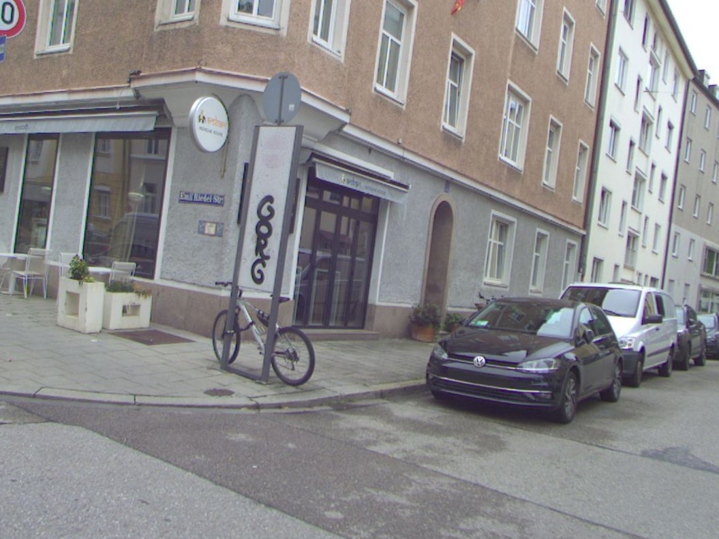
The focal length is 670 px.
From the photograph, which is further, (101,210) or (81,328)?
(101,210)

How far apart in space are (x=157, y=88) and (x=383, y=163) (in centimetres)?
491

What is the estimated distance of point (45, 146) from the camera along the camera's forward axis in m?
13.5

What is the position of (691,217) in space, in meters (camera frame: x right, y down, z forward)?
(20.40, -3.10, 43.52)

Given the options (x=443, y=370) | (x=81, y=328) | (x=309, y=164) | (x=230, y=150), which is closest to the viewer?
(x=443, y=370)

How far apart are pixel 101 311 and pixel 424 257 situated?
8.11 m

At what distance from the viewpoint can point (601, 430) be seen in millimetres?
8109

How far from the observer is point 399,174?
14.2m

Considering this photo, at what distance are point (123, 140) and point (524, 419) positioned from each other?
878cm

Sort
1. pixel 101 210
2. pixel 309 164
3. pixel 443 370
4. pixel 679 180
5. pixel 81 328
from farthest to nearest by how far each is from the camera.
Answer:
pixel 679 180
pixel 101 210
pixel 309 164
pixel 81 328
pixel 443 370

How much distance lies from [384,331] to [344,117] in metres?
4.81

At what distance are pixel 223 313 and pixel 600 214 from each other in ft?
73.6

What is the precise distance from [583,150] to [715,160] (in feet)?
85.8

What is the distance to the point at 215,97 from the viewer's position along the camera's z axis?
9962 mm

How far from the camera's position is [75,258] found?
11.6 m

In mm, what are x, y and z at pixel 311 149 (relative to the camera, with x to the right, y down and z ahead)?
(-832, -1940, 11285)

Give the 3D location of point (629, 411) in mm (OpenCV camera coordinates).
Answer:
(3740, 1912, 9780)

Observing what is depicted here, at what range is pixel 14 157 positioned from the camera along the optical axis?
43.9 ft

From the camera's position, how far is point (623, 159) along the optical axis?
29907 mm

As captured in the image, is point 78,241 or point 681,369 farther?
point 681,369

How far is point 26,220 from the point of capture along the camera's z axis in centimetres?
1335

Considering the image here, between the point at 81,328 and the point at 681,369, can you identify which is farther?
the point at 681,369

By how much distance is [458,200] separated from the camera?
1676 centimetres
